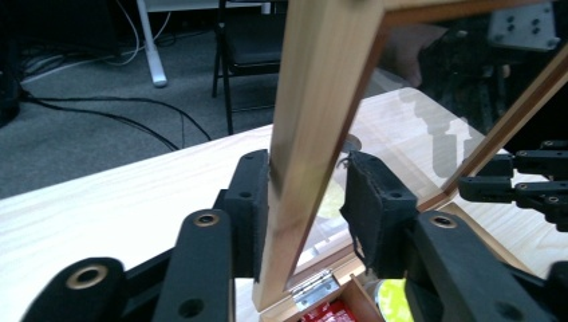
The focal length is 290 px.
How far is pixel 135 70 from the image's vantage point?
1.655 meters

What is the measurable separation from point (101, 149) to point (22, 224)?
40.77 inches

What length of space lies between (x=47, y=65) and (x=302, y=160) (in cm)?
205.1

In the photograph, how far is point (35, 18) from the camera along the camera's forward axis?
1.423 metres

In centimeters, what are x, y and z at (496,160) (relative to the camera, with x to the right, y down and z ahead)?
(19.2, -0.1, 26.1)

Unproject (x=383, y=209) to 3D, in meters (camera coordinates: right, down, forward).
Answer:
(0.025, 0.012, 0.072)

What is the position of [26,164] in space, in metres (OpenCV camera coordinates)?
(-1.000, 0.012, 1.118)

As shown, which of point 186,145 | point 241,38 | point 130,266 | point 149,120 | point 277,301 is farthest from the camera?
point 149,120

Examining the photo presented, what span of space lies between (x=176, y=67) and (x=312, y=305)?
176.6 centimetres

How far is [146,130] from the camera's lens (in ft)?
4.342

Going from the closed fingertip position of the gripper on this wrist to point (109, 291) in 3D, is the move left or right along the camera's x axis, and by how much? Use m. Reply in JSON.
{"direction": "left", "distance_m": 0.041}

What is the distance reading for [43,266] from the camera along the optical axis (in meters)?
0.286

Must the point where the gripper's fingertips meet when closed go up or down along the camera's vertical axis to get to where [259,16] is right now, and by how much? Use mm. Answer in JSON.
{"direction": "up", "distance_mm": 658}

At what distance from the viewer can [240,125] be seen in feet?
4.697

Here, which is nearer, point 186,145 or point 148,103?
point 186,145

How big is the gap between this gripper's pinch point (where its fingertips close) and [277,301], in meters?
0.142

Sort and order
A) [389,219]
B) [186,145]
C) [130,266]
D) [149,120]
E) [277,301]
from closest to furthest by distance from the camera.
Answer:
[389,219] → [277,301] → [130,266] → [186,145] → [149,120]

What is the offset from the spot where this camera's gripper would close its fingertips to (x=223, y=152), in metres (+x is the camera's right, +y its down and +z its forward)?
(-0.098, -0.020, 0.307)

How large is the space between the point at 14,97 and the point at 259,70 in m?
1.073

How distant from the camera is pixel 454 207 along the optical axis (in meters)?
0.297

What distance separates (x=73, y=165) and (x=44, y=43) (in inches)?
34.71

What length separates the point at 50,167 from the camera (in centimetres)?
112.6

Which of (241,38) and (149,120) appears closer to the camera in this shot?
(241,38)

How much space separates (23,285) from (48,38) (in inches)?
69.01

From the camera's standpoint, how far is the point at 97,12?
135.3 centimetres

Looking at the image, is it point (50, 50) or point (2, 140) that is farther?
point (50, 50)

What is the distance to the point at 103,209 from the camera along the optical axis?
1.099 ft
